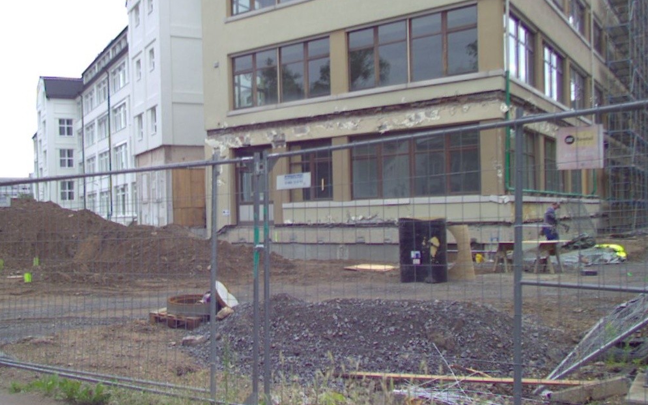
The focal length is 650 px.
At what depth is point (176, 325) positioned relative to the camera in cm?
863

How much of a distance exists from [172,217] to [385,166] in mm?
16367

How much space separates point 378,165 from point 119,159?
4349cm

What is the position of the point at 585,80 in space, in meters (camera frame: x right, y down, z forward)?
(14.10, -6.54, 39.38)

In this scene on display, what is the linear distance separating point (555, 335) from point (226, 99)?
76.9 feet

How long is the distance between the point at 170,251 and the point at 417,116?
37.7 ft

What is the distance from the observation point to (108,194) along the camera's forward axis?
220 ft

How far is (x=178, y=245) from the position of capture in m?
18.3

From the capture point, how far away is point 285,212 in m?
28.0

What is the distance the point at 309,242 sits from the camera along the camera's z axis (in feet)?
90.2

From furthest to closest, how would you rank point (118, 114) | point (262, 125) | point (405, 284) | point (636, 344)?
point (118, 114), point (262, 125), point (405, 284), point (636, 344)

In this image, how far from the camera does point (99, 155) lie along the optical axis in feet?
229

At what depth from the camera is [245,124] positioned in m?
29.0

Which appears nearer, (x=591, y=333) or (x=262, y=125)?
(x=591, y=333)

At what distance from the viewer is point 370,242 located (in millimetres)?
26203

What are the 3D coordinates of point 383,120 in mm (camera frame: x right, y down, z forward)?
(2174, -3041, 25943)

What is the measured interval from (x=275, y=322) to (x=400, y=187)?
80.3 ft

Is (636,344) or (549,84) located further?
(549,84)

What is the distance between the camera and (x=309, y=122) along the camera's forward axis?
2770cm

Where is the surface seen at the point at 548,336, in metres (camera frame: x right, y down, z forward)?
(2.55, 1.52, 8.12)

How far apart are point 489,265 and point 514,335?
12.6m

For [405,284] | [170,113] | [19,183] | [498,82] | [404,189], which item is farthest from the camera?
[170,113]

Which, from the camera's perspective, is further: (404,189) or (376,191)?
(404,189)
